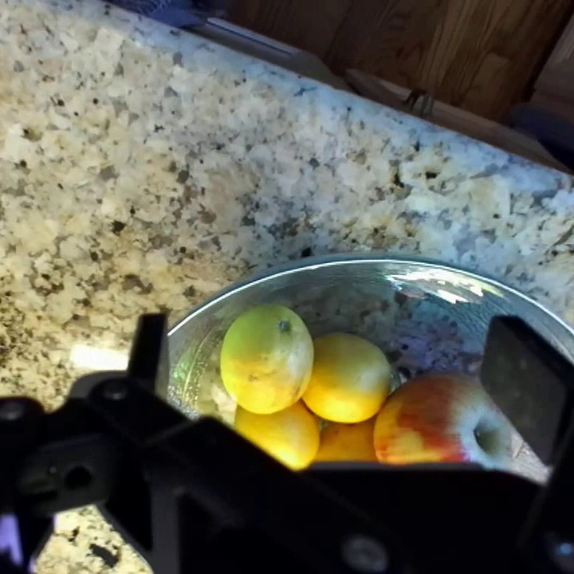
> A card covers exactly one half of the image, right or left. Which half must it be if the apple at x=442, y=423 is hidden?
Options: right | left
right
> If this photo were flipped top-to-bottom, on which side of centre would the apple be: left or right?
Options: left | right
right
